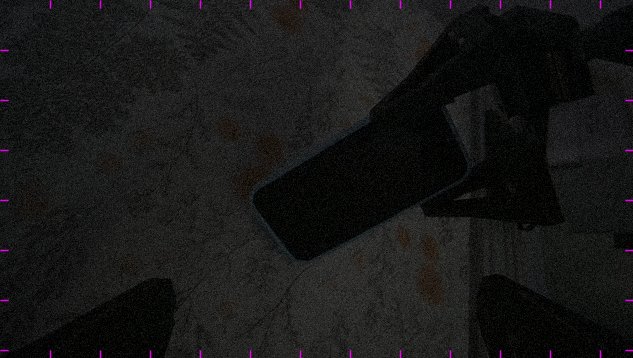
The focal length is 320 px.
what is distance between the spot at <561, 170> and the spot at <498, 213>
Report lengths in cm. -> 9.1 cm
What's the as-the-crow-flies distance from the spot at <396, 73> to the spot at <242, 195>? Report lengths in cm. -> 30.5 cm
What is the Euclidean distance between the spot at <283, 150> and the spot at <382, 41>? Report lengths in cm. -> 27.0 cm
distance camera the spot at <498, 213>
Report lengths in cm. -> 20.2 cm
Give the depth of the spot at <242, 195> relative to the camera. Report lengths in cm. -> 25.6 cm
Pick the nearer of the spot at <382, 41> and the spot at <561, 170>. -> The spot at <561, 170>
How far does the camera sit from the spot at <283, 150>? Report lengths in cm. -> 29.6 cm
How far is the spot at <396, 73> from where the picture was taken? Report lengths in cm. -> 45.2 cm
